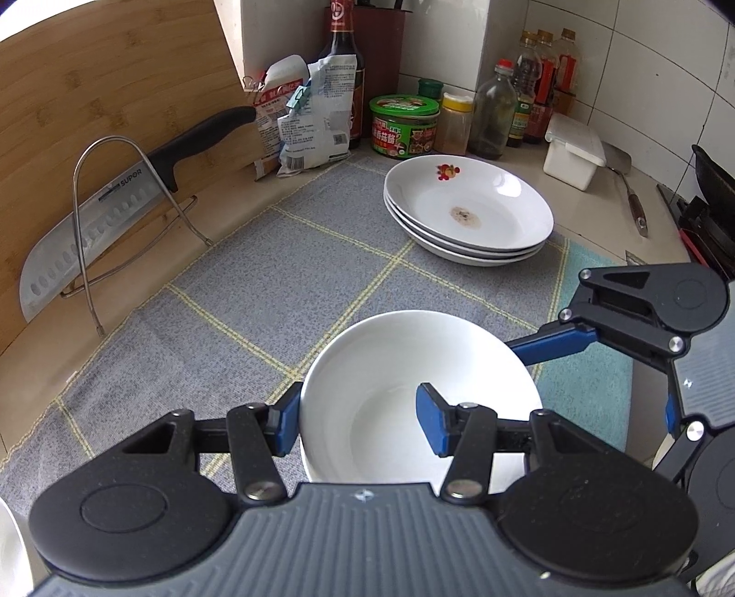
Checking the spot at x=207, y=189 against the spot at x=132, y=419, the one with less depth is the spot at x=132, y=419.
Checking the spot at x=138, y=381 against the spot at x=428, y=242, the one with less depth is the spot at x=138, y=381.
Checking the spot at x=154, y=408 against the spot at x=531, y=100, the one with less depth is the spot at x=154, y=408.
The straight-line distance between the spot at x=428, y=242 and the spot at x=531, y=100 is 453 millimetres.
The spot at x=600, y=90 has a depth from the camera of 586 millimetres.
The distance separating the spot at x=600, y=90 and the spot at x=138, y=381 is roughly 1060 millimetres.
